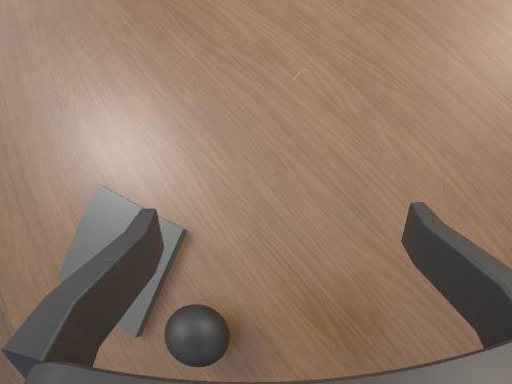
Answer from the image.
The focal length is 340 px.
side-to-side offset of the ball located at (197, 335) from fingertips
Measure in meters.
0.047 meters left.
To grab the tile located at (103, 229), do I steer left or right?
Left.
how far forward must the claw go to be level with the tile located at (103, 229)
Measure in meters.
Roughly 0.097 meters.
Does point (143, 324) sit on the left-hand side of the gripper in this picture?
Yes.
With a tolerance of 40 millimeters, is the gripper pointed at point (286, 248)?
No.
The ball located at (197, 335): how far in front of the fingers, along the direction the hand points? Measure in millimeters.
Roughly 12 millimeters.
